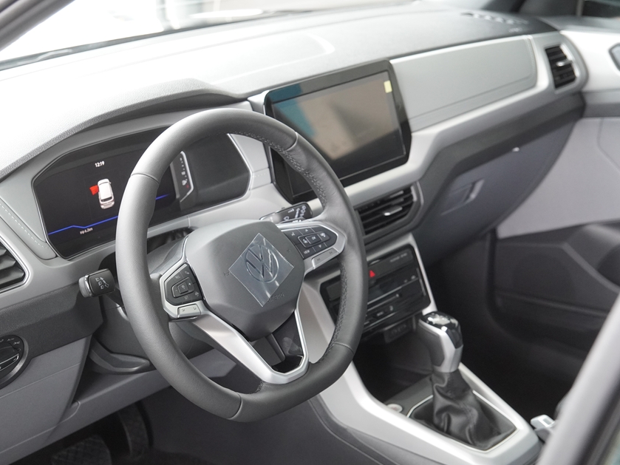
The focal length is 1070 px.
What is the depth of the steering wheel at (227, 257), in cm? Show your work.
Opposite edges: (241, 109), (241, 422)
Physical size ≈ 37.3 cm
Size in the image = 422 - 109 = 313 px
Distance from the camera = focal length · physical size / size in the image = 1070 · 37.3 / 313 = 127.5 cm
